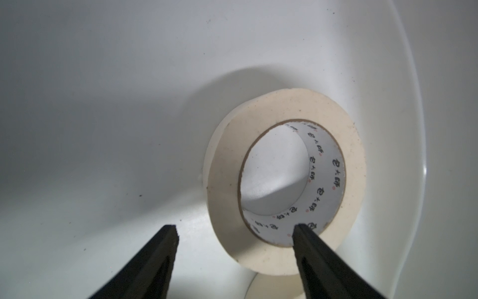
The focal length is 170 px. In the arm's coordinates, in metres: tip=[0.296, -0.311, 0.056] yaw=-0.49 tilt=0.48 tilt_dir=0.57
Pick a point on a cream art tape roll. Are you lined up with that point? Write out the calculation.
Cream art tape roll: pixel (254, 237)
Spot straight below the gripper: (233, 229)
Gap right in the picture ≈ 0.014 m
Gap up in the picture ≈ -0.007 m
Picture right, in the arm's axes = (cos(yaw), sin(yaw)) = (cos(-0.49), sin(-0.49)) = (0.882, -0.471)
Picture up, in the arm's axes = (-sin(yaw), cos(yaw)) = (0.471, 0.882)
Move = gap right * picture right + gap up * picture up = 0.014 * (0.882, -0.471) + (-0.007) * (0.471, 0.882) = (0.009, -0.013) m
New position = tip + move = (0.296, -0.311) + (0.009, -0.013) = (0.305, -0.324) m
Length of the move = sqrt(0.009^2 + (-0.013)^2) = 0.016 m
Lined up (within 0.02 m)? 0.016 < 0.02, so yes
